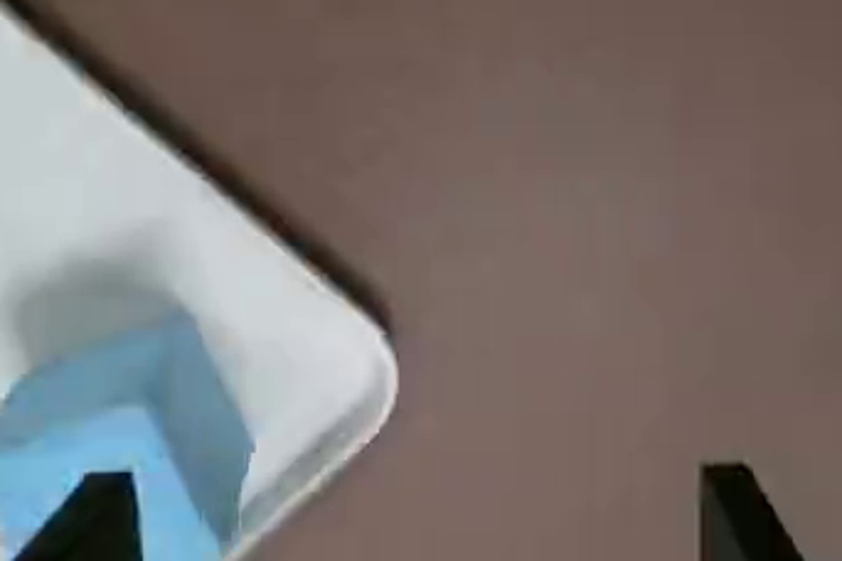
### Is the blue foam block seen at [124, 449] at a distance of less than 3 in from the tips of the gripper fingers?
No

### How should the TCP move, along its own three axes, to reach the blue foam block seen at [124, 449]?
3.8 in left, 1.9 in down, 4.6 in forward

